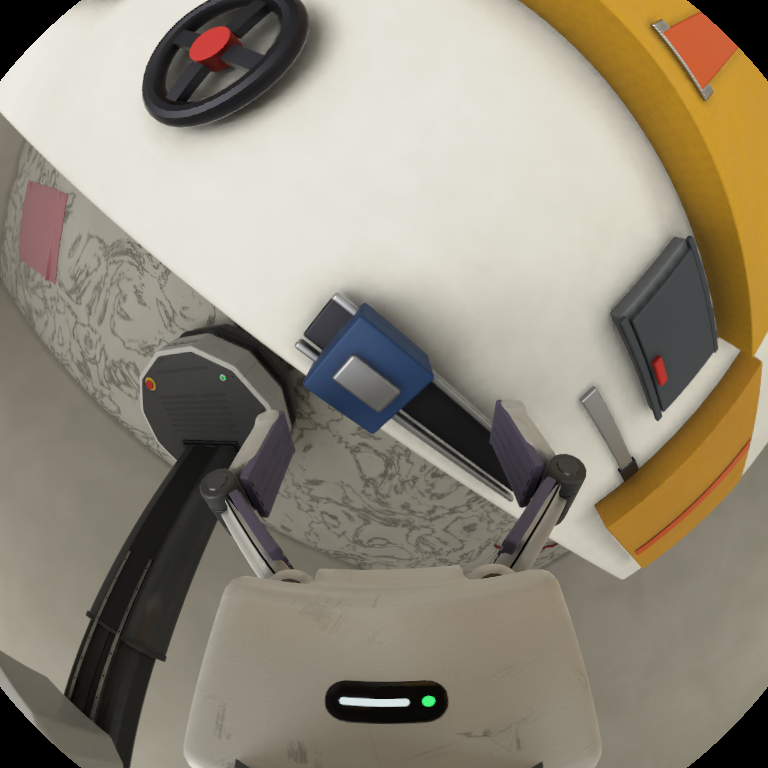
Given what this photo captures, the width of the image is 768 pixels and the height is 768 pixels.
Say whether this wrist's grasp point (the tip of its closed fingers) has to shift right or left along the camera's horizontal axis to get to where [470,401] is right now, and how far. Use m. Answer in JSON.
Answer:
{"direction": "right", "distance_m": 0.059}

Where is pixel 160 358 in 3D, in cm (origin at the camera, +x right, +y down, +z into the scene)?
(-66.3, -7.6, 69.8)

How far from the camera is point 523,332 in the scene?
0.588ft

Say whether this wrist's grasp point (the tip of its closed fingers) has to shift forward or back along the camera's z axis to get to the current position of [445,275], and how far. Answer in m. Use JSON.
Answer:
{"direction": "forward", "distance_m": 0.028}

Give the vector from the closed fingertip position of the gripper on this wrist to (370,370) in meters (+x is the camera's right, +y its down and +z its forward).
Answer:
(-0.010, -0.026, 0.007)

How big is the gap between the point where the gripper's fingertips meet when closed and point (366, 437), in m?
1.025

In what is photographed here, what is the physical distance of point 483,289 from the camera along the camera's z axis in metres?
0.167

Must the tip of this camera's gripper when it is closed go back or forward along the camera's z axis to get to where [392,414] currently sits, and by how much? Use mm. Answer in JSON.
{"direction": "forward", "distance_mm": 24}

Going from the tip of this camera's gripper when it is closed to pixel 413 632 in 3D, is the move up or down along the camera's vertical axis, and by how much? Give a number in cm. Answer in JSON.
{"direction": "down", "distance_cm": 2.3}

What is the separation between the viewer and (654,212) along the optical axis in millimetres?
126

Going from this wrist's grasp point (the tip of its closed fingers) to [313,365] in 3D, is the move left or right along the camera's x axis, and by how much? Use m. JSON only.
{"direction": "left", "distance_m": 0.042}

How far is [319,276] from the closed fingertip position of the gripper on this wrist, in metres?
0.098

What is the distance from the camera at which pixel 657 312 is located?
0.142 metres

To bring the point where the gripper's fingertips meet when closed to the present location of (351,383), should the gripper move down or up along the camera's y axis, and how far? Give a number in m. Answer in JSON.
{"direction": "up", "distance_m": 0.020}

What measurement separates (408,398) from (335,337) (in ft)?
0.168

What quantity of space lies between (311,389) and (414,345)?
62mm

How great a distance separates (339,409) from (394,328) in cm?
5.3

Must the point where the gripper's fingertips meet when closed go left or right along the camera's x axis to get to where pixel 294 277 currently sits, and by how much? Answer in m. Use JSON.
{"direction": "left", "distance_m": 0.057}

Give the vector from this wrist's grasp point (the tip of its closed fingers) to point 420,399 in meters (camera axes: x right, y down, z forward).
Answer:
(0.020, -0.010, 0.053)

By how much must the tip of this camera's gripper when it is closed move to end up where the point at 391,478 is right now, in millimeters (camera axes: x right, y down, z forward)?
(30, 396, 1118)
